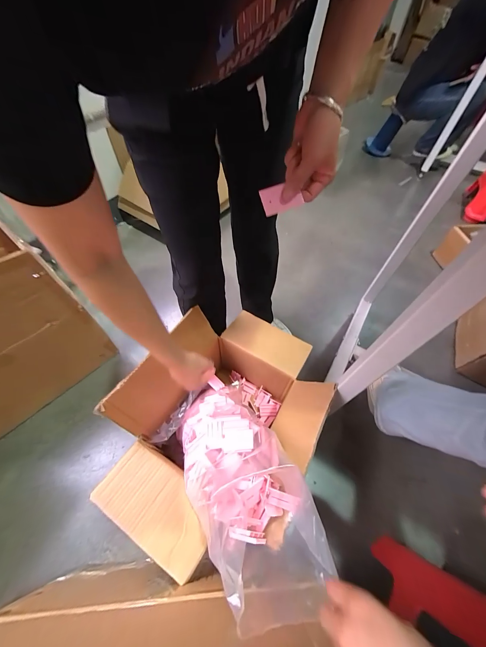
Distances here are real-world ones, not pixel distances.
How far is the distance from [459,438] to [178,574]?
1.778 ft

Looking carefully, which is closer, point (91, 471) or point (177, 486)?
point (177, 486)

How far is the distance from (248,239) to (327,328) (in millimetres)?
590

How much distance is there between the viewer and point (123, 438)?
2.423 feet

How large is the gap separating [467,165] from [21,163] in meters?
0.814

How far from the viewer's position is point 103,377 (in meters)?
0.842

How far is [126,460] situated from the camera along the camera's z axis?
0.523 m

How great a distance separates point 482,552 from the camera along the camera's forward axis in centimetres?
58.4

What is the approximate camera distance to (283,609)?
321 mm

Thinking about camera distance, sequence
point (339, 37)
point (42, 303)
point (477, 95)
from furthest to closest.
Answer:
1. point (477, 95)
2. point (42, 303)
3. point (339, 37)

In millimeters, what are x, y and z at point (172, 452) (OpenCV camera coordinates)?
(-192, 357, 665)

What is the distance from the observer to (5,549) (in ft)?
1.903

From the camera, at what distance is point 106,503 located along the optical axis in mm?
469

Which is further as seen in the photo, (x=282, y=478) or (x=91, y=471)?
(x=91, y=471)

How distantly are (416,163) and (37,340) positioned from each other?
8.255ft

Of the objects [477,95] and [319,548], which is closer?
[319,548]

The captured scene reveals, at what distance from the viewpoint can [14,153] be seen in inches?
8.39

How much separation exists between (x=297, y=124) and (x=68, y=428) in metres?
0.965

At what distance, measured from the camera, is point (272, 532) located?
1.348 ft

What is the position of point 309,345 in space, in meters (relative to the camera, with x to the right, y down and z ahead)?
(0.197, 0.066, 0.706)

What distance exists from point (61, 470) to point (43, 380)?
26.1cm

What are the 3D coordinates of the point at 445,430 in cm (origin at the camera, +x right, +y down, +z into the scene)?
(38.2, 20.1, 44.7)

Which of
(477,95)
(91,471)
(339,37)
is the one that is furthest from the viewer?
(477,95)
